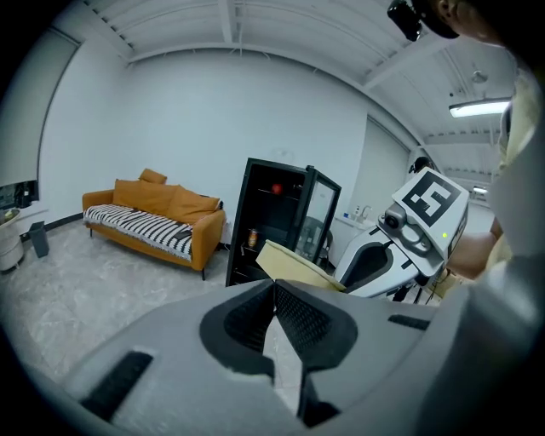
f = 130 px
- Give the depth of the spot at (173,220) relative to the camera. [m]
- 1.12 m
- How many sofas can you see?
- Just one
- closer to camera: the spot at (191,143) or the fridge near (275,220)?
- The fridge near (275,220)
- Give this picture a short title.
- Gripper view of a room with an open black cabinet
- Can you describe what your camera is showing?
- A gripper's jaws are in the foreground of a white-walled room with an orange-brown sofa, an open black cabinet or fridge, and another gripper device bearing a black-and-white marker near a person on the right.
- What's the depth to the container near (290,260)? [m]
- 0.15 m
